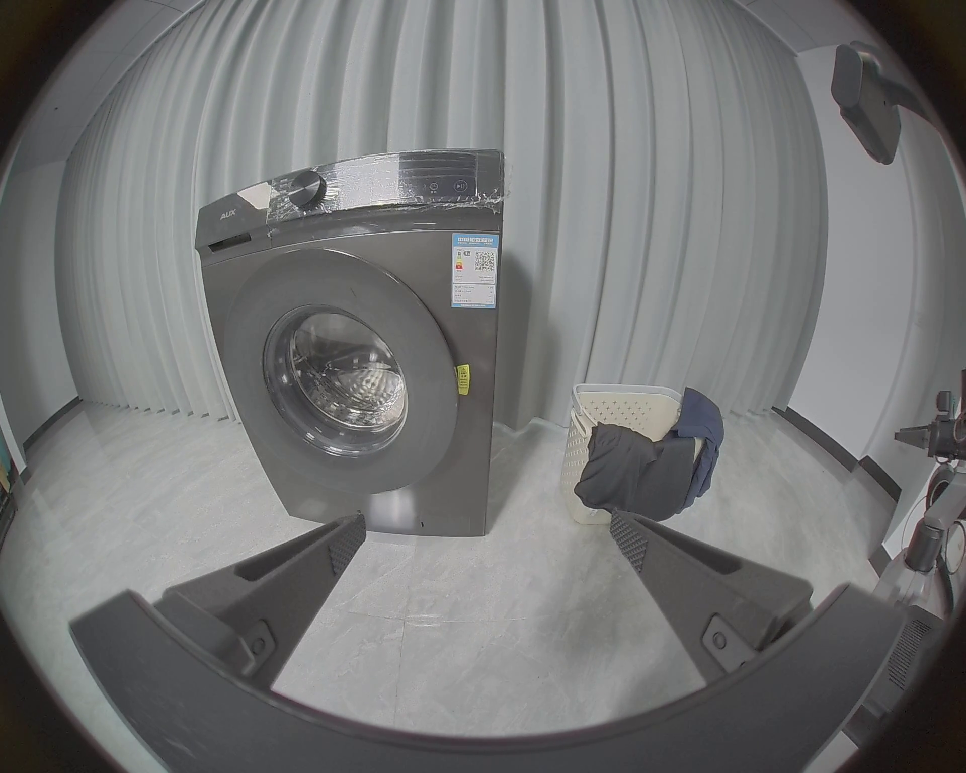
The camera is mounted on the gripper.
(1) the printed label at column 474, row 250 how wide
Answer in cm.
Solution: I'd put it at 6.6 cm.
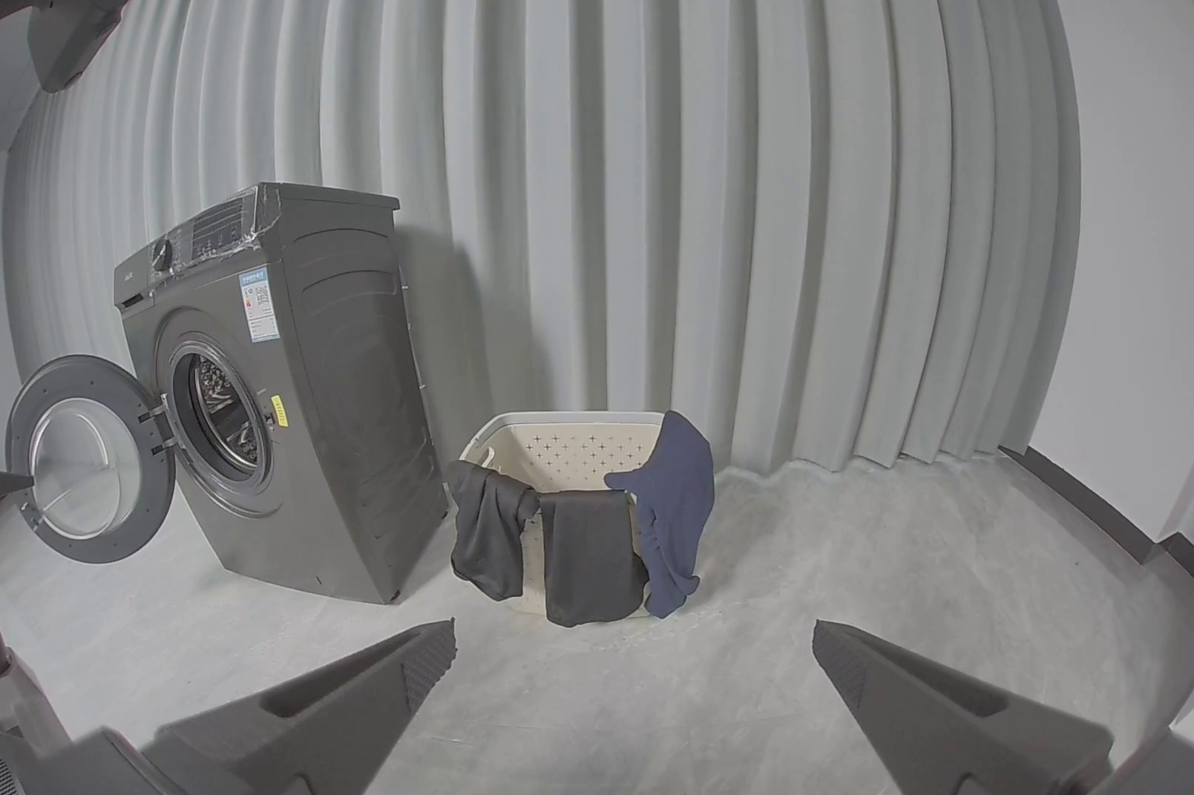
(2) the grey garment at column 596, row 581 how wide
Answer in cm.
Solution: I'd put it at 15.1 cm.
